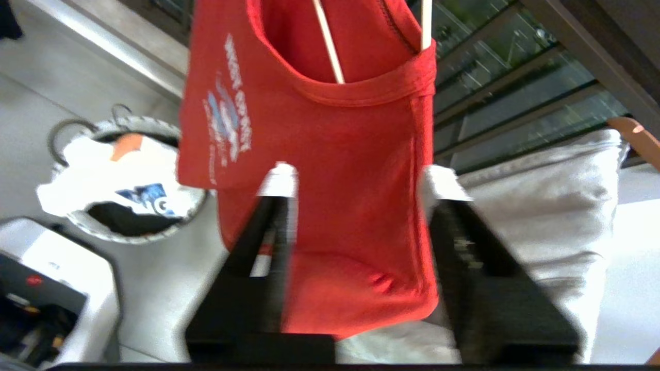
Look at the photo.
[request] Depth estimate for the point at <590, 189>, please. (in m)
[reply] Roughly 0.403 m
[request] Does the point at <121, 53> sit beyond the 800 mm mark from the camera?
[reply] Yes
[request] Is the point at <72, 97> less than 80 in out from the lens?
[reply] Yes
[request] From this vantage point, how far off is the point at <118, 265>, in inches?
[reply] Roughly 45.9 in
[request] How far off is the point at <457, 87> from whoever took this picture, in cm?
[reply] Roughly 91.8 cm
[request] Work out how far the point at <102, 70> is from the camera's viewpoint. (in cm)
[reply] Roughly 128.8 cm
